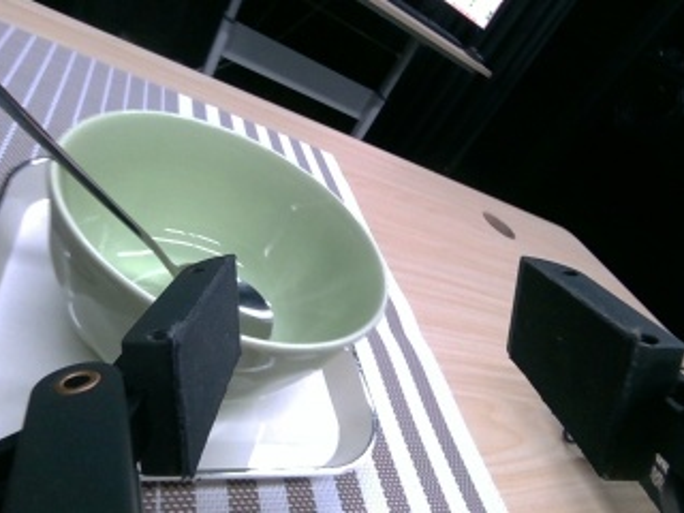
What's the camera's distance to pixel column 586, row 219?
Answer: 157.7 cm
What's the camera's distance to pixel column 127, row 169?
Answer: 18.3 cm
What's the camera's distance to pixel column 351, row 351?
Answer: 21.7 cm
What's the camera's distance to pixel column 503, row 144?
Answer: 166.0 cm
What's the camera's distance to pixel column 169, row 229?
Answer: 20.9 cm
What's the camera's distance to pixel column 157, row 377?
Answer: 6.5 cm
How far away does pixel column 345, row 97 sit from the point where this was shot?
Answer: 212.3 cm
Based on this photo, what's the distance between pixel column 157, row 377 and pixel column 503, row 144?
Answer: 175.6 cm
